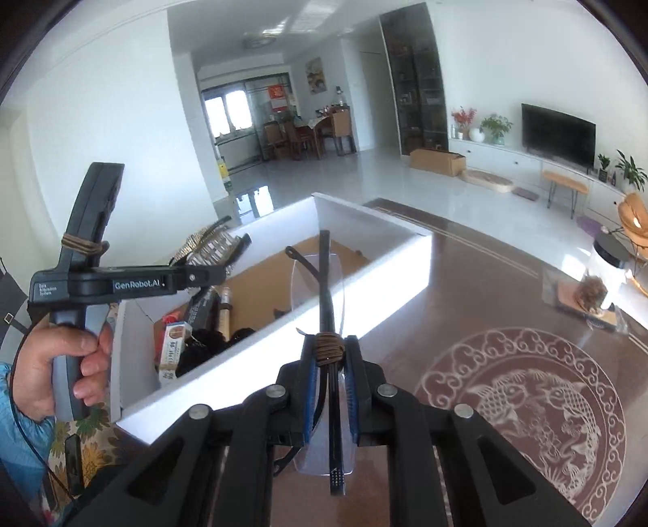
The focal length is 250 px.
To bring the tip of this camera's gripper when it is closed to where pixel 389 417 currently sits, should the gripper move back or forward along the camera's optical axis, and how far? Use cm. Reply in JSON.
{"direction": "back", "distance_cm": 6.2}

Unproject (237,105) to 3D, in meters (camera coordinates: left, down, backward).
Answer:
(1.938, -3.716, -4.138)

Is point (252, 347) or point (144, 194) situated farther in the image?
point (144, 194)

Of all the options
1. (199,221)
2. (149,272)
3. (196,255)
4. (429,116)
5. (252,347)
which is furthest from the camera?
(429,116)

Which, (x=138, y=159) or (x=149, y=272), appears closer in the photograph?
(x=149, y=272)

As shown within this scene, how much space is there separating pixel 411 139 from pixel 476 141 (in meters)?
1.024

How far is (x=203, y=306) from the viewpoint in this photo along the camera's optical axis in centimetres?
39.5

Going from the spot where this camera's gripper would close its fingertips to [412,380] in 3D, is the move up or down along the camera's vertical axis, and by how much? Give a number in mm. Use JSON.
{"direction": "down", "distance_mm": 88}

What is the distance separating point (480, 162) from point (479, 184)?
412 mm

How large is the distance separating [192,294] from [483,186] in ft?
8.732

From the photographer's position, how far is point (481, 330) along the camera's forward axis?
0.306 metres

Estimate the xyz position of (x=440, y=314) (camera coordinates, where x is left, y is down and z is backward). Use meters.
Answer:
(-0.169, 0.055, -0.348)

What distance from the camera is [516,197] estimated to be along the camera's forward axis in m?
1.844

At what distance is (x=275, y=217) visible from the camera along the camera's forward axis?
20.25 inches

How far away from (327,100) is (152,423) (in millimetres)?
5218

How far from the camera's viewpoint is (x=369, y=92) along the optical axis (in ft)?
11.726

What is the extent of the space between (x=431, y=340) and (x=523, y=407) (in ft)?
0.535

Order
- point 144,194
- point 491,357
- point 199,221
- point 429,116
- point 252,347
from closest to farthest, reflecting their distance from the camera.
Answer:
1. point 252,347
2. point 491,357
3. point 144,194
4. point 199,221
5. point 429,116

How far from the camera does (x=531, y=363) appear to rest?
239 millimetres

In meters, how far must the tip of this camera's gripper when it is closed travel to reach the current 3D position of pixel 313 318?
0.140

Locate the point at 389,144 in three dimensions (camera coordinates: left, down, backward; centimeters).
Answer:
(-117.3, -256.7, -419.8)

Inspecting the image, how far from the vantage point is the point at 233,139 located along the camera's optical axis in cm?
449.3

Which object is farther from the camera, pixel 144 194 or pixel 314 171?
pixel 314 171

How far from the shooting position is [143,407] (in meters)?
0.180

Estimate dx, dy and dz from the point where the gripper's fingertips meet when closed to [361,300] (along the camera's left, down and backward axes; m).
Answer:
(-0.040, -0.009, -0.179)

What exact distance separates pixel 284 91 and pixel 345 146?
2.289m

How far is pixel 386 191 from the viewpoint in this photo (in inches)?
91.44
